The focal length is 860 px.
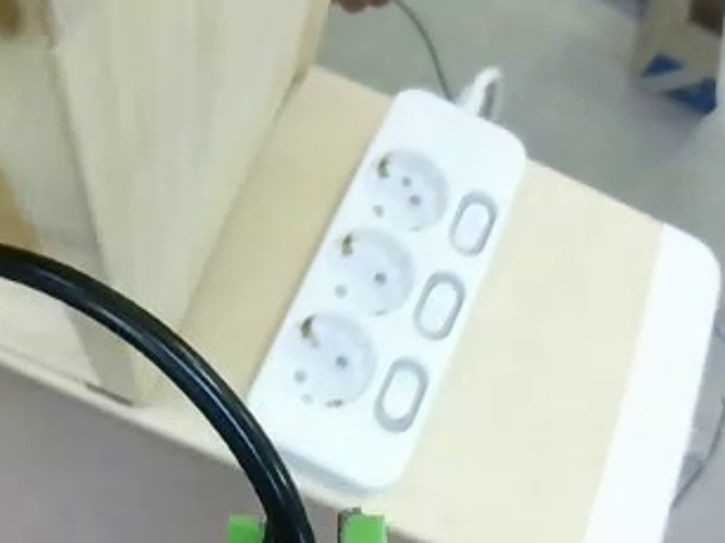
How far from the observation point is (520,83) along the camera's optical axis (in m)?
1.587

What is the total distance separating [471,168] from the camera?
15.00 inches

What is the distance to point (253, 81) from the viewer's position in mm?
281

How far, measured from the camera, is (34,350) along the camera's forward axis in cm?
33.5

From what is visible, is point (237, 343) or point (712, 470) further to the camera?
point (712, 470)

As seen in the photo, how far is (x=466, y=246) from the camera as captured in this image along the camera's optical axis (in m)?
0.370

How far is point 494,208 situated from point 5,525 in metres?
0.272

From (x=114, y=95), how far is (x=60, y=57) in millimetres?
30

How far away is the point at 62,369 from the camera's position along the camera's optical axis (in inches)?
13.23

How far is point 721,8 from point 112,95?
165.7 centimetres

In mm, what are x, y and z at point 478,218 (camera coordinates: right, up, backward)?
(51, 24, -375)

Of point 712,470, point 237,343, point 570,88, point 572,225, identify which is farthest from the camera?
point 570,88

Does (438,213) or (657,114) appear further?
(657,114)

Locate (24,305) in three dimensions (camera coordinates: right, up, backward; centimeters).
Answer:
(-14.1, -1.3, -34.0)

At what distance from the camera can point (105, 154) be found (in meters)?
0.145

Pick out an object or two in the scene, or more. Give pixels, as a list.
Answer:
- cable (197, 383)

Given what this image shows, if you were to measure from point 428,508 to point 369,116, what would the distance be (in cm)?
19.1

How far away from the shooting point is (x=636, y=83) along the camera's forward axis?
5.432 ft
